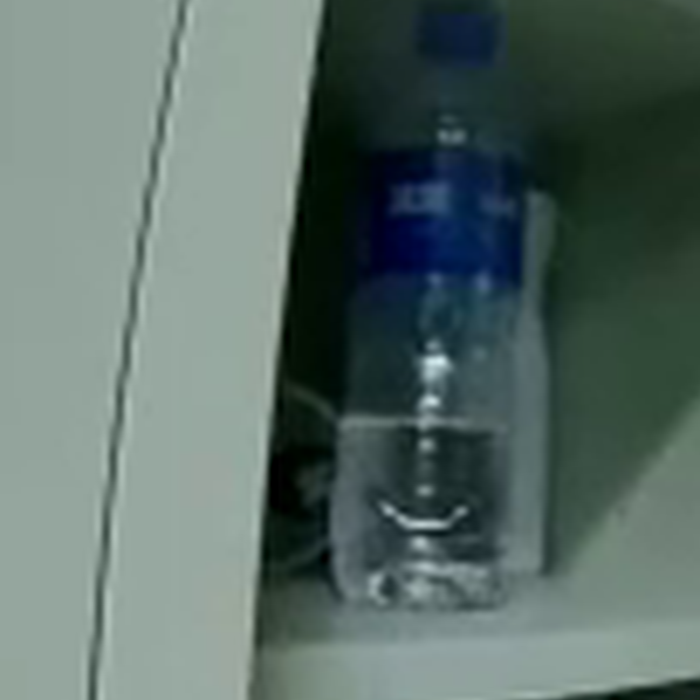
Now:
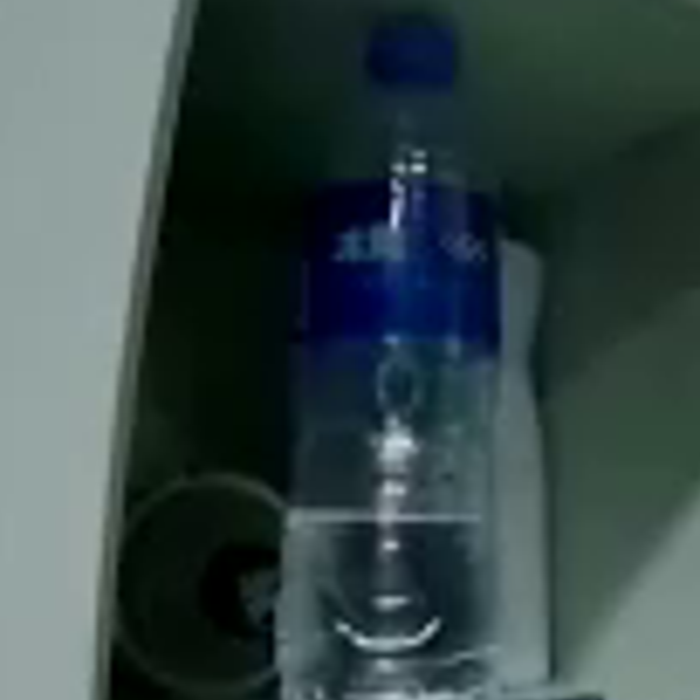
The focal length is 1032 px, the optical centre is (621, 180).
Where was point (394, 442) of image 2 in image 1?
[433, 362]
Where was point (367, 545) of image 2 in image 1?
[408, 445]
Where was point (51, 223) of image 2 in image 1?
[229, 214]
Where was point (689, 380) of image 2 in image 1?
[678, 322]
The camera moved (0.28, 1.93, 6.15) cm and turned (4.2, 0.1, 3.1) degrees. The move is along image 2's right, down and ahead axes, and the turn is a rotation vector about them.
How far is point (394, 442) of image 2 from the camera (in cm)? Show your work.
In image 1: (433, 362)
Lens distortion: too large to triangulate
Depth by eye ≈ 28.7 cm
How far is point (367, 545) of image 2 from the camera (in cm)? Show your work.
In image 1: (408, 445)
Lens distortion: too large to triangulate
Depth by eye ≈ 27.6 cm
